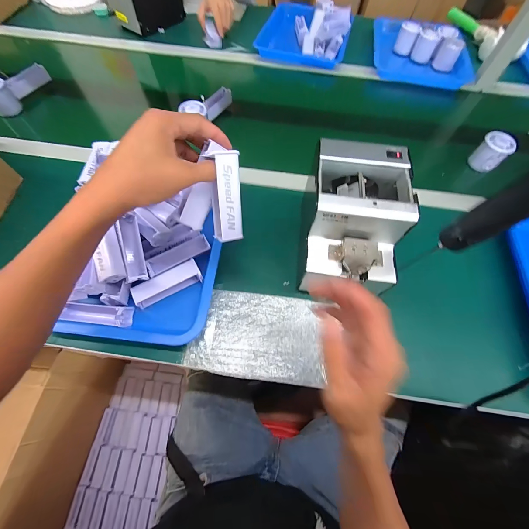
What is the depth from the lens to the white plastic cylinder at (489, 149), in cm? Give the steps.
Edges: (509, 134), (473, 170)
Actual size across the line of sight ≈ 10.9 cm
Apparent size = √((509 − 473)² + (170 − 134)²) = 51 px
Focal length ≈ 250 px
Depth = focal length × actual size / apparent size = 250 × 10.9 / 51 = 53.4 cm
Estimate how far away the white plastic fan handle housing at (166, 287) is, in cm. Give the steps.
Edges: (132, 299), (199, 269)
Actual size across the line of sight ≈ 11.2 cm
Apparent size = √((199 − 132)² + (299 − 269)²) = 73 px
Depth = focal length × actual size / apparent size = 250 × 11.2 / 73 = 38.4 cm
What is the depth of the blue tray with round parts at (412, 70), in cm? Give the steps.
Edges: (373, 48), (471, 62)
Actual size across the line of sight ≈ 30.6 cm
Apparent size = √((471 − 373)² + (62 − 48)²) = 99 px
Depth = focal length × actual size / apparent size = 250 × 30.6 / 99 = 77.3 cm
